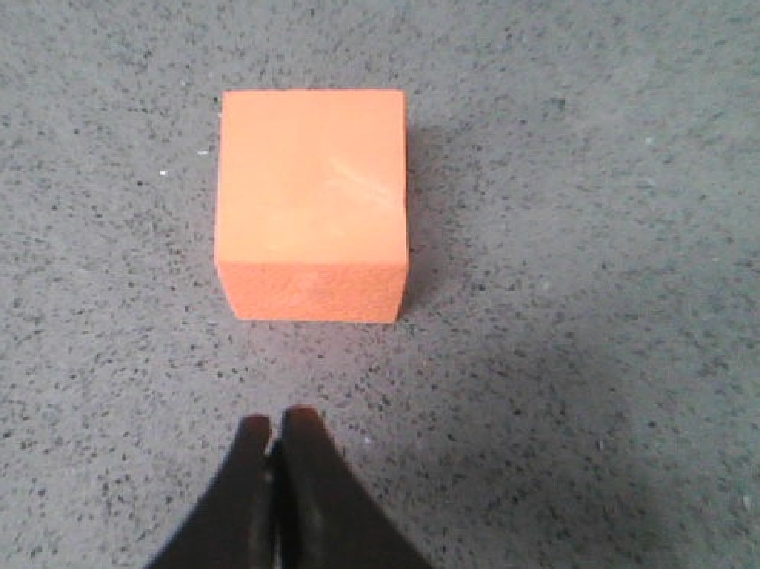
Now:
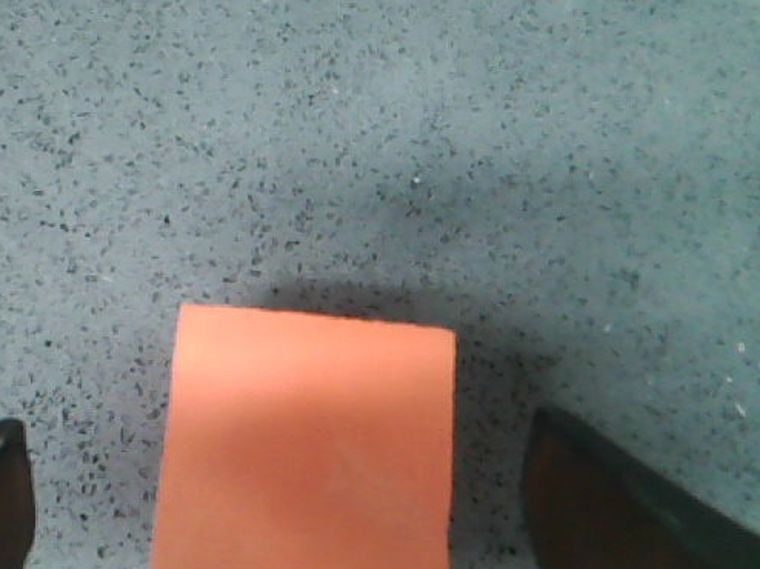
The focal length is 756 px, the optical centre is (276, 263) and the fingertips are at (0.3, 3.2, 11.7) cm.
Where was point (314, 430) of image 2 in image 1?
[315, 153]
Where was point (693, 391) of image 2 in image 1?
[612, 173]
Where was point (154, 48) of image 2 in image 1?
out of view
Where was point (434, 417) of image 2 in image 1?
[392, 139]
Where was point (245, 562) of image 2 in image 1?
[275, 227]
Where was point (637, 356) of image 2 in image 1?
[568, 154]
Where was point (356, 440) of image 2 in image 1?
[342, 156]
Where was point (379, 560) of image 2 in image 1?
[360, 219]
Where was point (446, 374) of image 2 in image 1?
[399, 114]
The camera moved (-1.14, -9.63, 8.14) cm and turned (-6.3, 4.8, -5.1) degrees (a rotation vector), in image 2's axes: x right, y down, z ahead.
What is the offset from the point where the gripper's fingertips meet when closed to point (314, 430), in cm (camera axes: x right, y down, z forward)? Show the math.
Match in image 1: (315, 153)
Lens distortion: small
Corrected for the turn = (315, 153) rotated by (6.3, -4.8, 5.1) degrees = (265, 68)
Disparity in y = 68 - 430 = -362 px
Pixels from centre = 68 - 263 = -195 px
Depth = (focal length * move down - pixels from centre * move ahead) / disparity = (756 * (-9.63) - (-195) * 8.14) / (-362) = (-7280.28 - (-1587.3)) / (-362) = -5692.98 / (-362) = 15.7 cm
Right of the camera = (x - centre x) * depth / focal length = (314 - 276) * 15.7 / 756 = 0.8 cm
Down from the camera = (y - centre y) * depth / focal length = (430 - 263) * 15.7 / 756 = 3.5 cm
Offset = (right, down, depth) - fingertips = (0.8, 3.5, 15.7) - (0.3, 3.2, 11.7) = (0.5, 0.3, 4.0) cm
Would closing now pinch that exact spot? no
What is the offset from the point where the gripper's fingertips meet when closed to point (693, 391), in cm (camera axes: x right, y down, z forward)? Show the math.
Match in image 1: (612, 173)
Lens distortion: small
Corrected for the turn = (612, 173) rotated by (6.3, -4.8, 5.1) degrees = (554, 119)
Disparity in y = 119 - 391 = -272 px
Pixels from centre = 119 - 263 = -144 px
Depth = (focal length * move down - pixels from centre * move ahead) / disparity = (756 * (-9.63) - (-144) * 8.14) / (-272) = (-7280.28 - (-1172.16)) / (-272) = -6108.12 / (-272) = 22.5 cm
Right of the camera = (x - centre x) * depth / focal length = (693 - 276) * 22.5 / 756 = 12.4 cm
Down from the camera = (y - centre y) * depth / focal length = (391 - 263) * 22.5 / 756 = 3.8 cm
Offset = (right, down, depth) - fingertips = (12.4, 3.8, 22.5) - (0.3, 3.2, 11.7) = (12.1, 0.6, 10.8) cm
Would closing now pinch that exact spot? no
